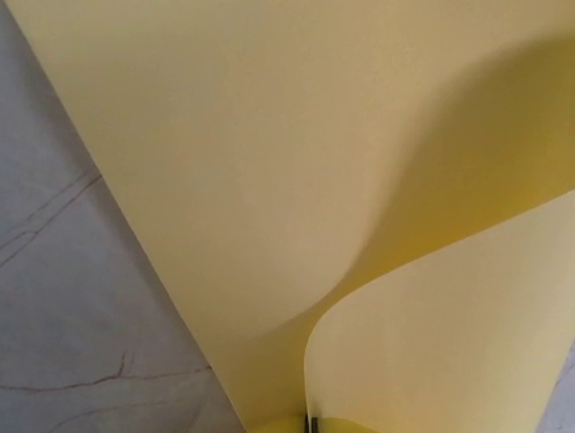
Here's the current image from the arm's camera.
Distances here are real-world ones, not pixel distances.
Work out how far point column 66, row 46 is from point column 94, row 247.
The actual distance between point column 66, row 46 and point column 94, row 247 is close to 2.7 cm.

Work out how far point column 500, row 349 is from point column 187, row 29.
The actual distance between point column 500, row 349 and point column 187, row 29 is close to 8.7 cm.

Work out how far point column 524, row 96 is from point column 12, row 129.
The actual distance between point column 524, row 96 and point column 12, row 129 is close to 8.9 cm.

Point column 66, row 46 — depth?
From the lens, point column 66, row 46 is about 6.9 cm away.

